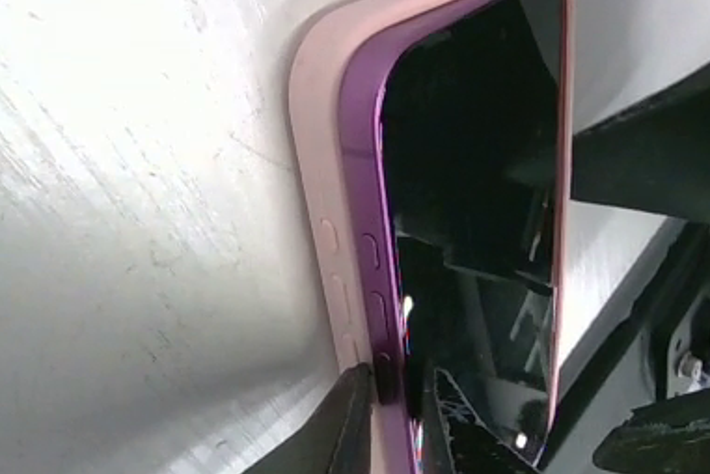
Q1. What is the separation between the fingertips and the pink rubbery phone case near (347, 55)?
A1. 6.5 cm.

